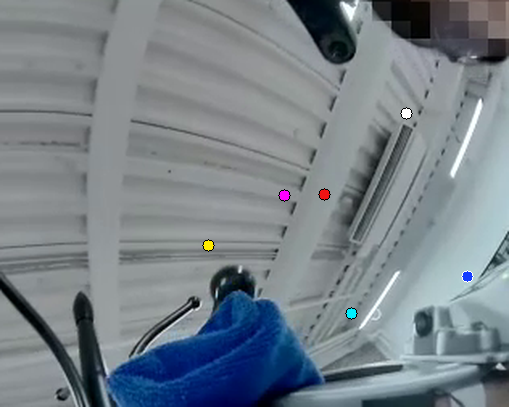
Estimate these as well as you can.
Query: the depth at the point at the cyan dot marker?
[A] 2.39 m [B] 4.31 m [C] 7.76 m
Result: B
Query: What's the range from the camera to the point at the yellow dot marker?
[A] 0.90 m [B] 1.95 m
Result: B
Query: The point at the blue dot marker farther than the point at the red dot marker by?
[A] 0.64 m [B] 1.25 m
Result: B
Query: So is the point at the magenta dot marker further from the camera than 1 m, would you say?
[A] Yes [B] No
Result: A
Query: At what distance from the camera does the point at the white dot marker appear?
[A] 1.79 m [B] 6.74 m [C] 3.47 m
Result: C
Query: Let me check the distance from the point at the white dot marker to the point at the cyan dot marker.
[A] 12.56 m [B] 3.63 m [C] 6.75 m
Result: B
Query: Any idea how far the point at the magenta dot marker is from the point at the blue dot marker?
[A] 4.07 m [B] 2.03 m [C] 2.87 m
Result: A
